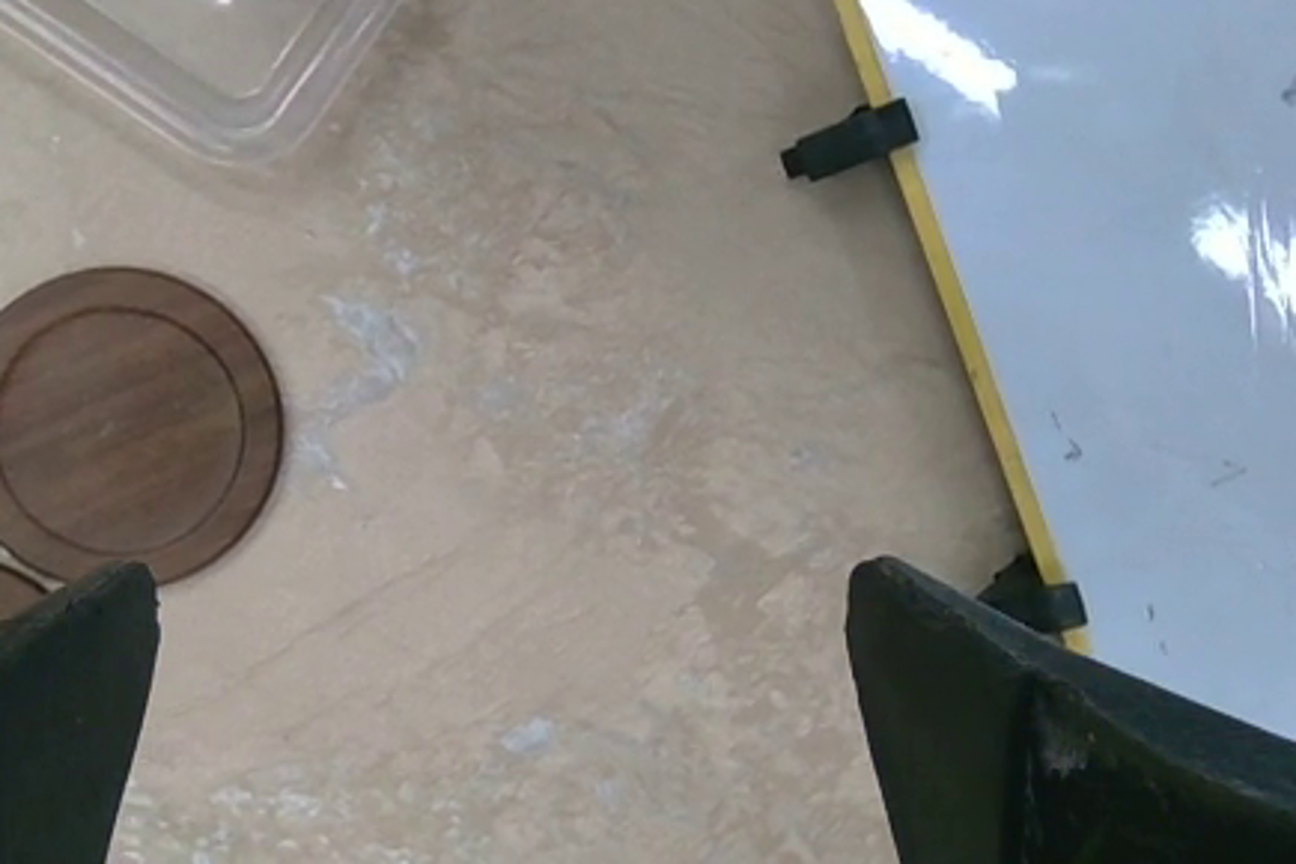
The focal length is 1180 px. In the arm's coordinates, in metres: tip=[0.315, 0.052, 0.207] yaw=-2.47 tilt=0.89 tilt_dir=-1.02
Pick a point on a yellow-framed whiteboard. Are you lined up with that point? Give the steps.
Yellow-framed whiteboard: at (1205, 174)
Where the gripper would land if it went straight down: (410, 506)
Offset right in the image ~ 0.205 m
Offset up in the image ~ 0.087 m
Image right, in the arm's axes = (cos(yaw), sin(yaw)) = (cos(-2.47), sin(-2.47)) = (-0.783, -0.622)
Image up, in the arm's axes = (-sin(yaw), cos(yaw)) = (0.622, -0.783)
Move = offset right * image right + offset up * image up = 0.205 * (-0.783, -0.622) + 0.087 * (0.622, -0.783) = (-0.106, -0.196) m
Goal = tip + move = (0.315, 0.052) + (-0.106, -0.196) = (0.209, -0.144) m
Length of the move = sqrt((-0.106)**2 + (-0.196)**2) = 0.223 m
Lined up (within 0.02 m)? 0.223 >= 0.02, so no
